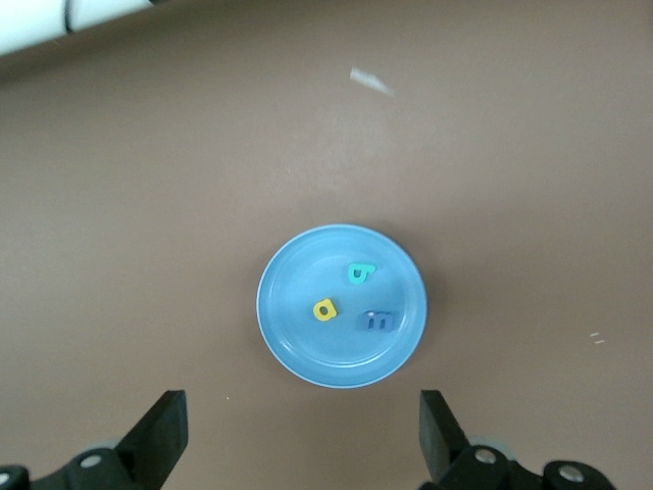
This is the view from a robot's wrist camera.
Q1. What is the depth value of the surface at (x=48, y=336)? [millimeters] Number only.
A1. 518

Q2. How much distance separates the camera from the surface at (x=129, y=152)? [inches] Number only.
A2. 18.7

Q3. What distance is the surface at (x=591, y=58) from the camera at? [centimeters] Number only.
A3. 42.3

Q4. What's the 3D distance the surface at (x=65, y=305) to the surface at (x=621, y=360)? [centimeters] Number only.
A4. 69.8

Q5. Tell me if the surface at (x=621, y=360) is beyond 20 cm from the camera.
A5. yes

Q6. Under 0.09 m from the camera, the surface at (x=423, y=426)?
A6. no

